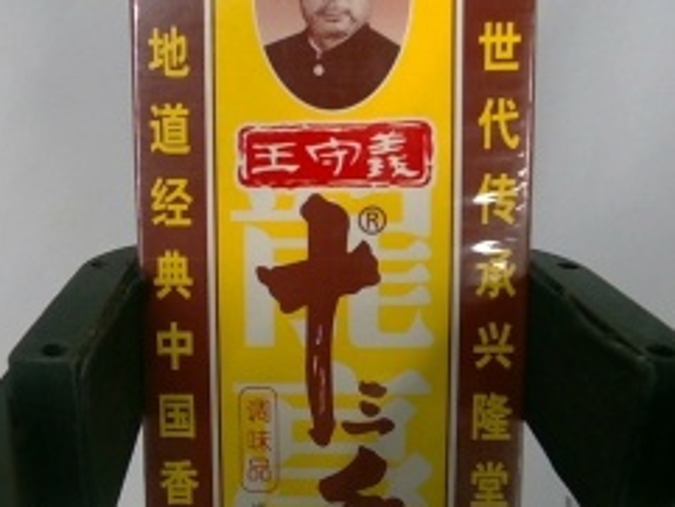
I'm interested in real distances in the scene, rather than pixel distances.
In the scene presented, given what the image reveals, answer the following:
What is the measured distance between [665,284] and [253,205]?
0.437ft

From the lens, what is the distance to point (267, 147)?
0.081 m

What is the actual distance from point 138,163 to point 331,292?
0.031 meters

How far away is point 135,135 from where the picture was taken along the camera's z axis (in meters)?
0.080

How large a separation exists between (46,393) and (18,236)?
15.0 centimetres

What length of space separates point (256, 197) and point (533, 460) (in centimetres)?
12.7

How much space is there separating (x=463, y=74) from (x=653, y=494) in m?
0.053

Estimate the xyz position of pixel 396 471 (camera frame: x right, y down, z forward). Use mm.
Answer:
(8, 30, 86)

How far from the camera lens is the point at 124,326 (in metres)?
0.074

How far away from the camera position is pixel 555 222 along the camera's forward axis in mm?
175

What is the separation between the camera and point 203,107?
3.14 inches

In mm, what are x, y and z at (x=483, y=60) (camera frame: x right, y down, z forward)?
(19, -25, 82)

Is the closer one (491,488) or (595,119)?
(491,488)

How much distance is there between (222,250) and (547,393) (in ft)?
0.152

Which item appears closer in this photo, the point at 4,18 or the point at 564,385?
the point at 564,385

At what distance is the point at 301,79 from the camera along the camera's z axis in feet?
0.264

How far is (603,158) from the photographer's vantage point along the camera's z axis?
6.87 inches

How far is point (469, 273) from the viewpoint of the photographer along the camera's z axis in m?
0.084

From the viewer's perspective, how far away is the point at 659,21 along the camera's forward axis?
176mm

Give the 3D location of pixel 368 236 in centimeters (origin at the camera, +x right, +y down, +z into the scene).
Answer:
(0.4, -0.2, 8.3)
